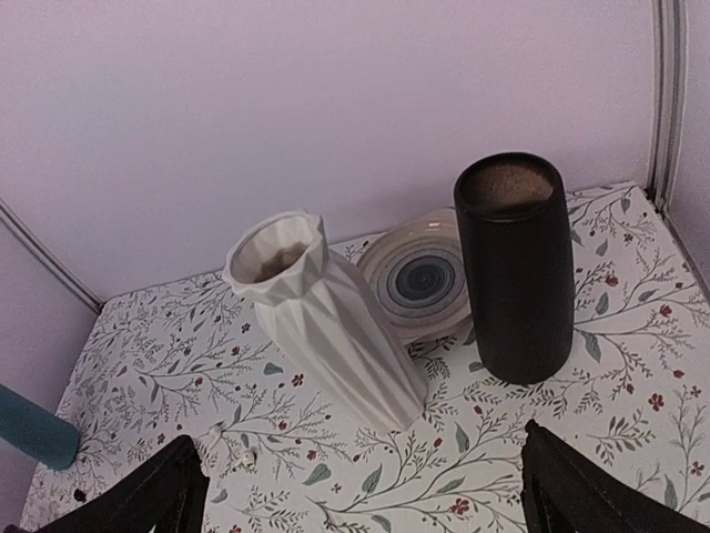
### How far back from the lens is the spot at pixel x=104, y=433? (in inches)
~19.6 inches

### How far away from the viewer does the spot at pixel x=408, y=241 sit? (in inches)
~20.3 inches

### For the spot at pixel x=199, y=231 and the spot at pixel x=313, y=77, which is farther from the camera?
the spot at pixel x=199, y=231

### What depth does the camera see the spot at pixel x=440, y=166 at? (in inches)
~18.8 inches

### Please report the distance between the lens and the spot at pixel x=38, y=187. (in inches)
~21.9 inches

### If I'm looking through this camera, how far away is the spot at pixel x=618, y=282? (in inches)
~14.1 inches

